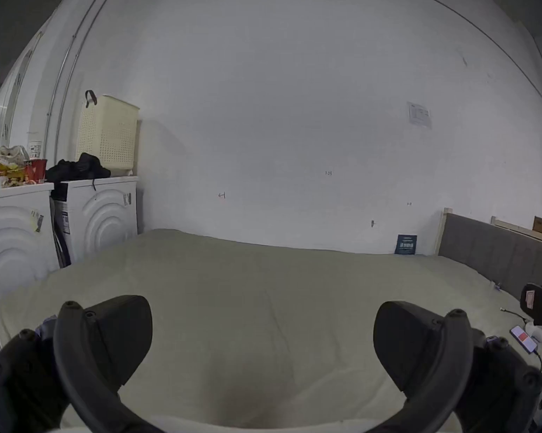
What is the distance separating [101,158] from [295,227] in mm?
1250

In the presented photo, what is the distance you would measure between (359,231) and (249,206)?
28.34 inches

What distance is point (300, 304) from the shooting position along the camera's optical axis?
1.996ft

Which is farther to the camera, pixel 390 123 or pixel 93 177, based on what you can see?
pixel 390 123

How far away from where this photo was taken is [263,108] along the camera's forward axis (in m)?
1.108

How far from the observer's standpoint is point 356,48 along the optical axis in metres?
0.970

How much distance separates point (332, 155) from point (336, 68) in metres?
0.616

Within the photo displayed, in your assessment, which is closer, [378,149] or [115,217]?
[115,217]

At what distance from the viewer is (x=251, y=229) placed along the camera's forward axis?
49.09 inches

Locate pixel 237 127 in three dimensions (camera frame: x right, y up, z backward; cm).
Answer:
(-20.5, 55.4, -114.0)

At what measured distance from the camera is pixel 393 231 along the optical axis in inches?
46.56

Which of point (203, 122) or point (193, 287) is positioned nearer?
point (193, 287)

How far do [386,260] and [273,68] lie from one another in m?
1.387

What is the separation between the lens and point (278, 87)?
1075 millimetres

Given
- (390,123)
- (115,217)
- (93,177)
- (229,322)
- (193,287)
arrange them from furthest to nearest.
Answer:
(390,123) > (115,217) > (93,177) > (193,287) > (229,322)

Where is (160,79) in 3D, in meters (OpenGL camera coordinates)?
(-0.821, 1.023, -1.098)

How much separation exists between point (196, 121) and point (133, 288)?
3.489 feet

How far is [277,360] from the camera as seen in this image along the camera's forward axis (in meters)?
0.376

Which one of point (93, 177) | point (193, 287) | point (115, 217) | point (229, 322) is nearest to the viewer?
point (229, 322)

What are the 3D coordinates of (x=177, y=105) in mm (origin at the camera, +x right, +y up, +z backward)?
(-645, 765, -1132)

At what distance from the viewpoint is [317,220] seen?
1.206 m

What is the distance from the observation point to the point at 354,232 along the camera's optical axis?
3.947ft

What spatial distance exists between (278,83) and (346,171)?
2.316 feet
